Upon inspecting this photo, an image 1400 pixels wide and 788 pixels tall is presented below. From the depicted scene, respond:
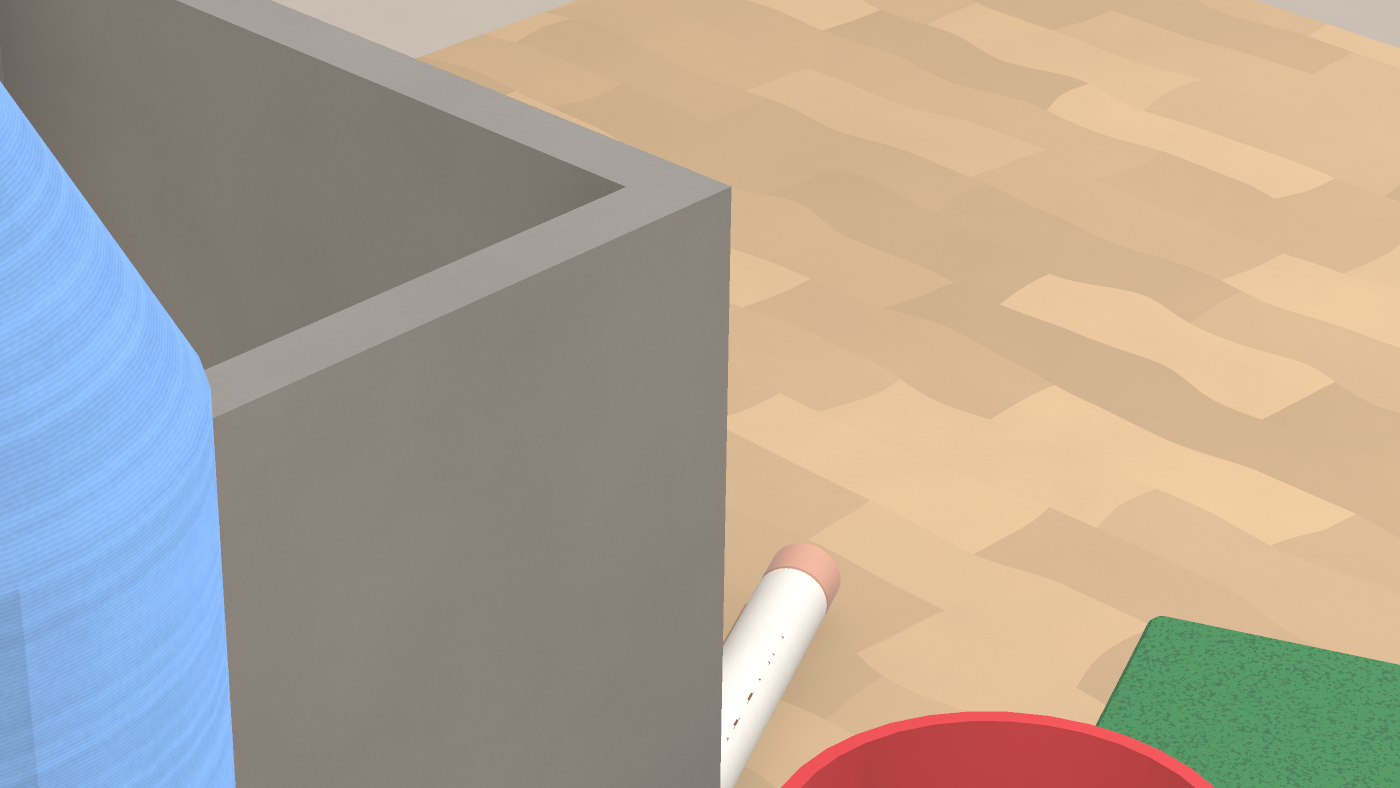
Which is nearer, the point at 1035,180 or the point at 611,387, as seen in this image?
the point at 611,387

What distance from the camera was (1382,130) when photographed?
101.9 centimetres

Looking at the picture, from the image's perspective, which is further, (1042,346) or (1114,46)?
(1114,46)

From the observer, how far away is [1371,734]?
0.69 metres

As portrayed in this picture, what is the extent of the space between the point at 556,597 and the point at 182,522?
217mm

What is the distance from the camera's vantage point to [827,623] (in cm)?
77.6

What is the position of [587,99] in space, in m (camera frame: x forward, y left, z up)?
(1.032, 0.034, 0.088)

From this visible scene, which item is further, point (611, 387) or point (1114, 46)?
point (1114, 46)

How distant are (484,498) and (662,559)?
52 millimetres

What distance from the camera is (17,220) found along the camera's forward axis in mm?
353

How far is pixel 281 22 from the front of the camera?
639 millimetres

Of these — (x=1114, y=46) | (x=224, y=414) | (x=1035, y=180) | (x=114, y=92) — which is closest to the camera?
(x=224, y=414)

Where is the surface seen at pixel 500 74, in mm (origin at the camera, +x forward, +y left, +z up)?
(1048, 61, 97)

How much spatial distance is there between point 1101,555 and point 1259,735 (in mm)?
120

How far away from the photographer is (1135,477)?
2.744ft

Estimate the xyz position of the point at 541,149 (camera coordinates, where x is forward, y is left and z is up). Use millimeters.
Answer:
(591, 27, 42)

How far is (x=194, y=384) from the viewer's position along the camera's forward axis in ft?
1.24

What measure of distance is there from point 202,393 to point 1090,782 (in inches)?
10.40

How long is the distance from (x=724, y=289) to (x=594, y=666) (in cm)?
6.9

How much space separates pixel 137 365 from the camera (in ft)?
1.20

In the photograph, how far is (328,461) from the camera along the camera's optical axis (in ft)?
1.73

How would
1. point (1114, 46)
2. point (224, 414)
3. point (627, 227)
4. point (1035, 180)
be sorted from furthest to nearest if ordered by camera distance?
point (1114, 46) > point (1035, 180) > point (627, 227) > point (224, 414)

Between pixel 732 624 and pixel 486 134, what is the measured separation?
0.678ft
